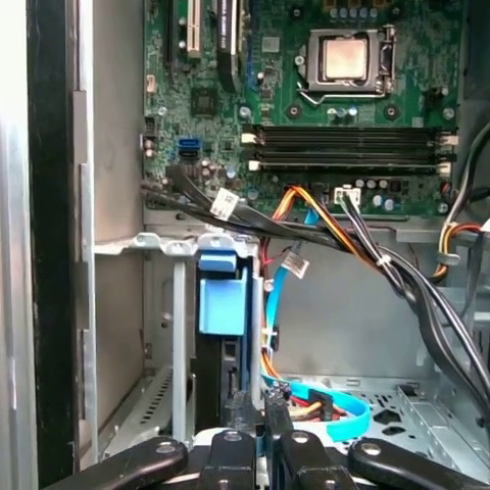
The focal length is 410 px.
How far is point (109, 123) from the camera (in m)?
0.258
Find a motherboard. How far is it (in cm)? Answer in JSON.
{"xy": [328, 97], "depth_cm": 31.3}
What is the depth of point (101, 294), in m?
0.256
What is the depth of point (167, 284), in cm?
35.1
